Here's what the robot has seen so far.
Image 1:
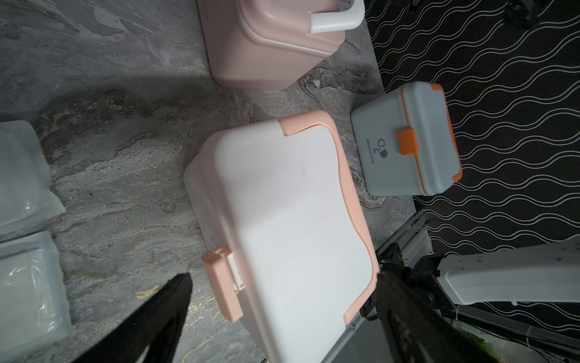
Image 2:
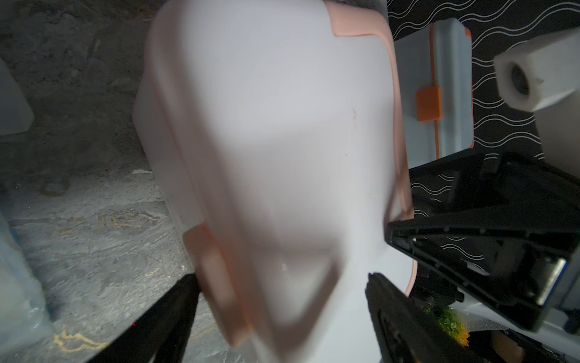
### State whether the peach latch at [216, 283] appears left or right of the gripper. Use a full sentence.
For alignment with the peach latch at [216, 283], the direction of travel is left.

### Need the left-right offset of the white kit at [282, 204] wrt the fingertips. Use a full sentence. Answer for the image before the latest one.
The sideways correction needed to align the end effector with the white kit at [282, 204] is 0.3cm left.

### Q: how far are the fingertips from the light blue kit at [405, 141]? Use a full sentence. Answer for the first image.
The separation between the fingertips and the light blue kit at [405, 141] measures 40.2cm.

